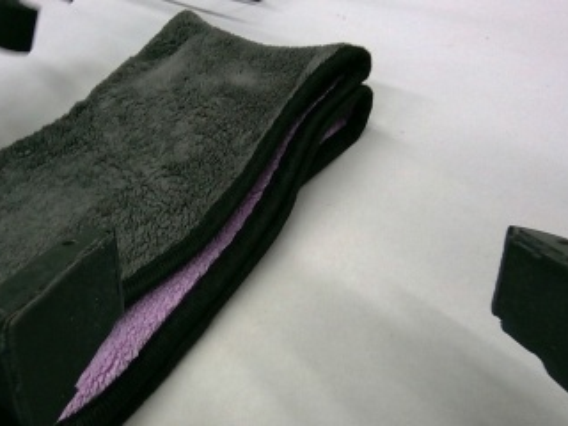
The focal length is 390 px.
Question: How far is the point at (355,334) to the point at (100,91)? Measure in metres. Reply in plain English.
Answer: About 0.195 m.

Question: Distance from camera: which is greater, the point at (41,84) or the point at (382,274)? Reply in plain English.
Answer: The point at (41,84).

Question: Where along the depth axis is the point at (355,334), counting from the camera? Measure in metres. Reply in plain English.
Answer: Maybe 0.129 m.

